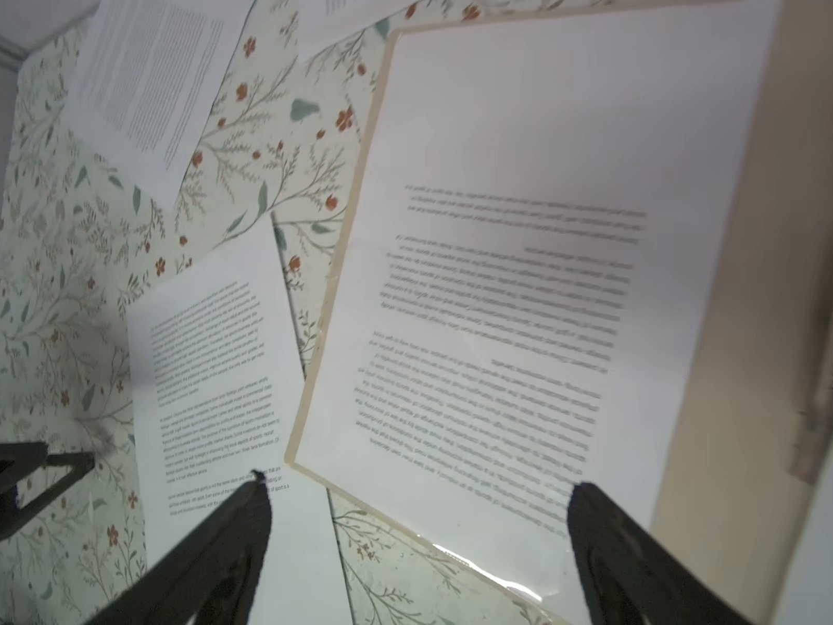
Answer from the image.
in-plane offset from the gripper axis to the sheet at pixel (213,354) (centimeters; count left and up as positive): [+17.6, -8.4]
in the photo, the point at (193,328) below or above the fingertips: above
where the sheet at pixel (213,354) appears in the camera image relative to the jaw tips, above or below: above
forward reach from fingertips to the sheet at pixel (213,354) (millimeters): 191
